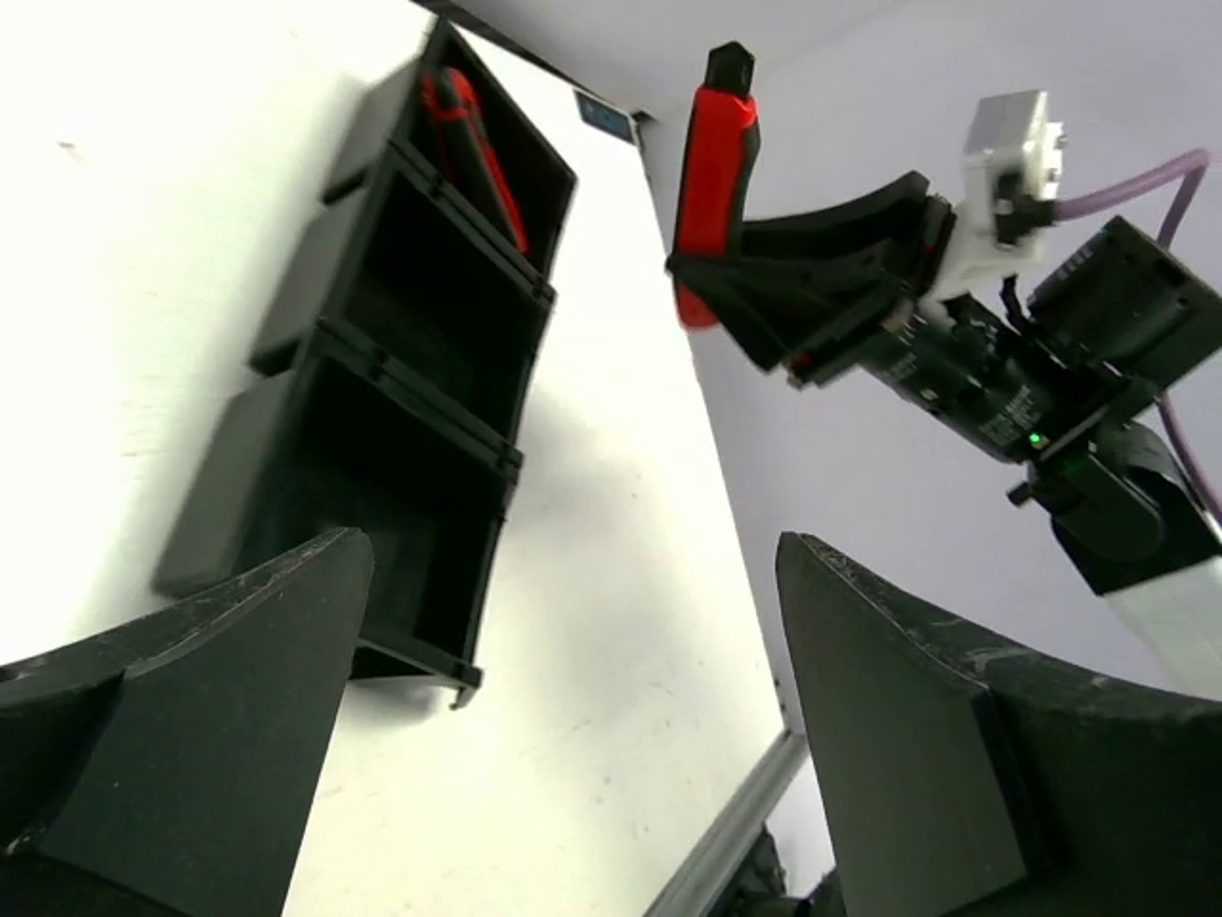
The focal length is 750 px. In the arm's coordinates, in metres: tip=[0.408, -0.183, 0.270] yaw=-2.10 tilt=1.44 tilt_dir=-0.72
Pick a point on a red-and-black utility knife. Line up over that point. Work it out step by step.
Red-and-black utility knife: at (468, 157)
Where the gripper would land: (37, 674)
Error right in the image ≈ 0.103 m
Error up in the image ≈ 0.306 m
Image right, in the arm's axes = (cos(yaw), sin(yaw)) = (cos(-2.10), sin(-2.10)) = (-0.505, -0.863)
Image up, in the arm's axes = (-sin(yaw), cos(yaw)) = (0.863, -0.505)
Move = error right × image right + error up × image up = 0.103 × (-0.505, -0.863) + 0.306 × (0.863, -0.505) = (0.212, -0.243) m
New position = tip + move = (0.408, -0.183) + (0.212, -0.243) = (0.620, -0.426) m
Distance to move = √(0.212² + (-0.243)²) = 0.322 m
Lined up to begin with (within 0.02 m)? 0.322 ≥ 0.02, so no
